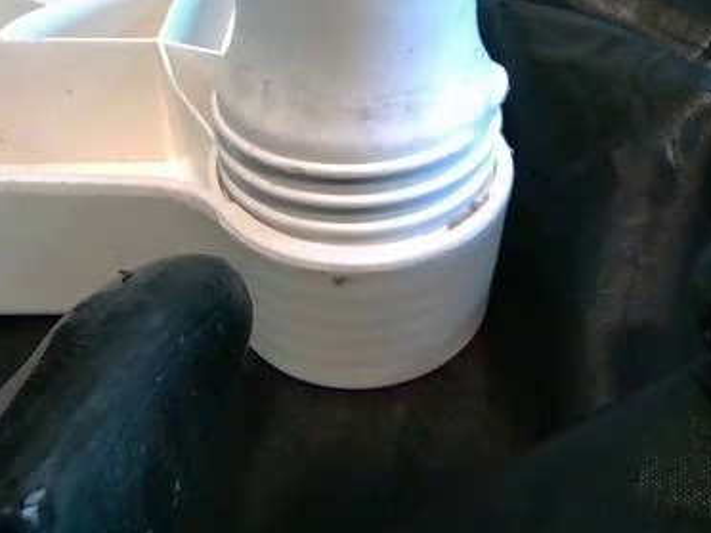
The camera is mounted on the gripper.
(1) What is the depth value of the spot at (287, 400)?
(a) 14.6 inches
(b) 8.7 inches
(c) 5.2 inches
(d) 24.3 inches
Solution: c
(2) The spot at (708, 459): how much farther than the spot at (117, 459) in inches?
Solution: 0.8 inches
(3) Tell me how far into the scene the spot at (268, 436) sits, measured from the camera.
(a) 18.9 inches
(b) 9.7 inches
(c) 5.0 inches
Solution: c
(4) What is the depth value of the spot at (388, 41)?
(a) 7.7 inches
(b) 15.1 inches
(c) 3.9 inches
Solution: c
